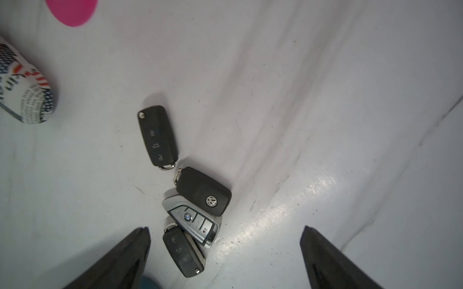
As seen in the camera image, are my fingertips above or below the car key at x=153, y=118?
below
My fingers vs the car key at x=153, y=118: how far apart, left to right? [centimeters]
left by 7.9 centimeters
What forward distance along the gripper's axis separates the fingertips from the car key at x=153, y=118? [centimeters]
about 10.2 centimeters
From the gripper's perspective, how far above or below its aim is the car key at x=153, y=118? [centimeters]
up by 3.4 centimeters
